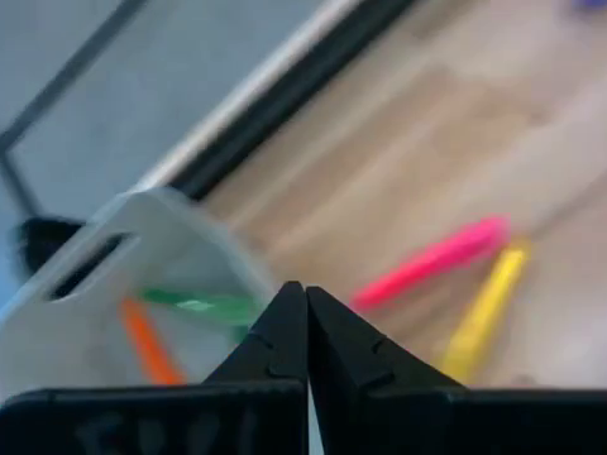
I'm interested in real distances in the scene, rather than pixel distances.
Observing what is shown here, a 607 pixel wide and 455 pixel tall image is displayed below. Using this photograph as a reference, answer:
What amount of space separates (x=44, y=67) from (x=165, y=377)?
152.1 centimetres

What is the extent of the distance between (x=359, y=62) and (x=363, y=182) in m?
0.070

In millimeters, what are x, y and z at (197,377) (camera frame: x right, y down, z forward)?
(-63, 90, 239)

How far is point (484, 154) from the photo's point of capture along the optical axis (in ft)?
0.710

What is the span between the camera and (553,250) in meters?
0.204

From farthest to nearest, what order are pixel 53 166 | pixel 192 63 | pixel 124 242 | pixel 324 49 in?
pixel 53 166 → pixel 192 63 → pixel 324 49 → pixel 124 242

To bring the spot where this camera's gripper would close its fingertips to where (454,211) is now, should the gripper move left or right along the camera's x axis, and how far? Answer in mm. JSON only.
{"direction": "right", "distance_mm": 76}

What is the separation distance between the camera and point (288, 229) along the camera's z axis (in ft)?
0.780

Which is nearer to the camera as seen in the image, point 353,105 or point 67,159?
point 353,105

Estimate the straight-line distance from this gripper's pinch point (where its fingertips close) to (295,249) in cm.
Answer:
12.6

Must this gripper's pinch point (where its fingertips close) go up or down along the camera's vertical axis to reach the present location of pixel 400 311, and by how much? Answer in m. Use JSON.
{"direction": "down", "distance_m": 0.024}

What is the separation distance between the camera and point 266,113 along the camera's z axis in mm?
238

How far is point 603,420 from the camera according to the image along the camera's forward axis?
1.52 inches

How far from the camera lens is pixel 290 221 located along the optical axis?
9.37 inches

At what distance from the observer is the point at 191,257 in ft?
0.809

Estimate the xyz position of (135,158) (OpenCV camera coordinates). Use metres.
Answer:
(-0.504, -0.207, 1.194)

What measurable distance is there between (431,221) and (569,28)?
0.116 meters

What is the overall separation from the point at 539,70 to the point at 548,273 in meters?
0.102

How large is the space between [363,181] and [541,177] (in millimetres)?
86

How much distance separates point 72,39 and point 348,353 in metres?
1.626

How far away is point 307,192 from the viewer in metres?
0.237

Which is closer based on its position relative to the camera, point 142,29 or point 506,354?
point 506,354

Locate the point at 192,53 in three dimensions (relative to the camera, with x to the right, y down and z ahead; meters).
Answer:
(-0.326, -0.509, 1.178)

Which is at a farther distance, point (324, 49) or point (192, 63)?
point (192, 63)

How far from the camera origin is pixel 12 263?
1303 millimetres

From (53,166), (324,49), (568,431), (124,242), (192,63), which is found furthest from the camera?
(53,166)

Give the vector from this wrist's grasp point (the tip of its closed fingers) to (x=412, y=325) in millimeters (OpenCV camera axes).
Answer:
(55, 31, 106)
